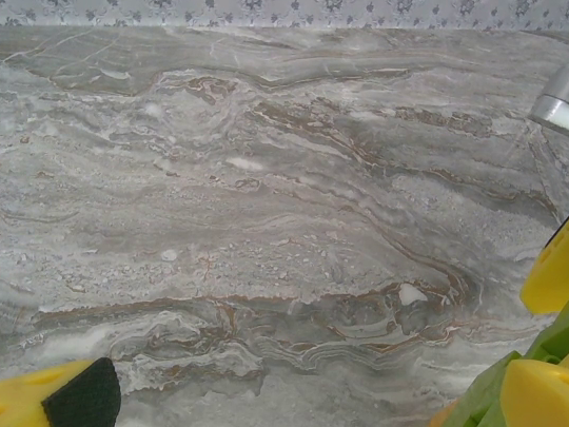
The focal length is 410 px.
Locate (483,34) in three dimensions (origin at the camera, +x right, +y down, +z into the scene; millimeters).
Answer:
(312, -282, 642)

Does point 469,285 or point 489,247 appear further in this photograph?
point 489,247

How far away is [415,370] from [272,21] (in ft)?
1.605

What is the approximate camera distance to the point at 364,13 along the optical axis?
606mm

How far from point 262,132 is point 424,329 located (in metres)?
0.233

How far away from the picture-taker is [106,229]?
1.007 ft

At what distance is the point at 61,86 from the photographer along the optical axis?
40.8 centimetres

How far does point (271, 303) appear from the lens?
284mm

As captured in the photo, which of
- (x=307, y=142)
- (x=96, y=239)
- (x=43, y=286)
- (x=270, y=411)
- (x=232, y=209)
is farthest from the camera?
(x=307, y=142)

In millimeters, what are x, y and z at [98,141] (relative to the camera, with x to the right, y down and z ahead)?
(-161, -62, 365)

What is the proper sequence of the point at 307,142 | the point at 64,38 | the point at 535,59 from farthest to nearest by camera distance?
the point at 535,59 → the point at 64,38 → the point at 307,142

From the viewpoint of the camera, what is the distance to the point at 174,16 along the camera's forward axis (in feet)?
1.759

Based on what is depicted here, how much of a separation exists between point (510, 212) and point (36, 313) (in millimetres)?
391

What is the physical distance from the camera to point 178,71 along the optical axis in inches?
17.84

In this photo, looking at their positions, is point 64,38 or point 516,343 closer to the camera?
point 516,343

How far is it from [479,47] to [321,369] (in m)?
0.559

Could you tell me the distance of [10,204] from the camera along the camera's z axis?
1.018ft

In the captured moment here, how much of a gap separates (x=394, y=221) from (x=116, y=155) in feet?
0.799

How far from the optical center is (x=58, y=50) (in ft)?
1.468

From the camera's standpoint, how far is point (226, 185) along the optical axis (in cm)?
35.3

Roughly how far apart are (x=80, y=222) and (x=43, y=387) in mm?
255

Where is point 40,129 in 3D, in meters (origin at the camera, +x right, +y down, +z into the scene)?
(-0.211, -0.073, 0.366)
